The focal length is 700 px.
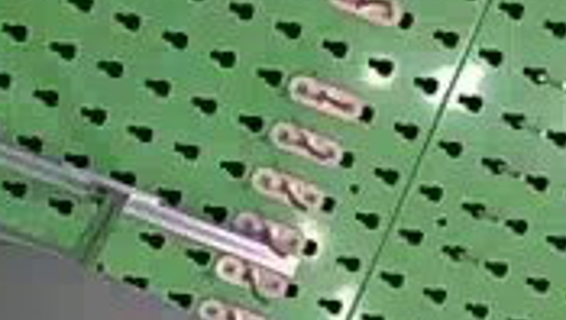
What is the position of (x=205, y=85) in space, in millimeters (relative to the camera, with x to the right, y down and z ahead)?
(-78, -74, 688)

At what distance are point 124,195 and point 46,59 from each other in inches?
6.15

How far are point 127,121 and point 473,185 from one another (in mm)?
359

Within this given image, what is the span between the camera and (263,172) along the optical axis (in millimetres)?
709

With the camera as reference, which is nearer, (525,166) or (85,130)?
(85,130)

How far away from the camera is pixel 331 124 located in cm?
70.8

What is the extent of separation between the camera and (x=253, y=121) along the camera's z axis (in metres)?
0.709

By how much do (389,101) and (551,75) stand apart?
0.165 m

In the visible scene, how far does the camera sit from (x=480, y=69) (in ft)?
2.348

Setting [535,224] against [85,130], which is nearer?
[85,130]

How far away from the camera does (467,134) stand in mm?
725

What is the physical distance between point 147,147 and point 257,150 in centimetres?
11.0

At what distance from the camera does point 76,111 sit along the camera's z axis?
0.679 meters

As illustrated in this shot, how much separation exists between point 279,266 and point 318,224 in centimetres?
6.1

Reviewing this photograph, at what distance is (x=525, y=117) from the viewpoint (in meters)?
0.729

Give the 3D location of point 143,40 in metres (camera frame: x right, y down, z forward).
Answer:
(-0.137, -0.117, 0.674)

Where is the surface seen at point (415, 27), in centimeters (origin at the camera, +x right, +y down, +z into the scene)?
(12.9, -13.1, 70.1)

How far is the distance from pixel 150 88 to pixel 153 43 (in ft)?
0.146

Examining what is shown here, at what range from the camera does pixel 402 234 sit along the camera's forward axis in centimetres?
74.0

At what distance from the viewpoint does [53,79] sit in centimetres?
67.2
